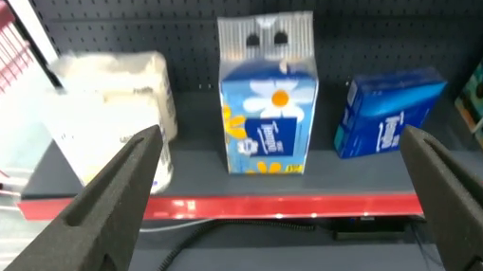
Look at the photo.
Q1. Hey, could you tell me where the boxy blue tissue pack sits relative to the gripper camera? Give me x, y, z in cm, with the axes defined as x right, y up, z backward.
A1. (21.6, 7.8, -49.1)

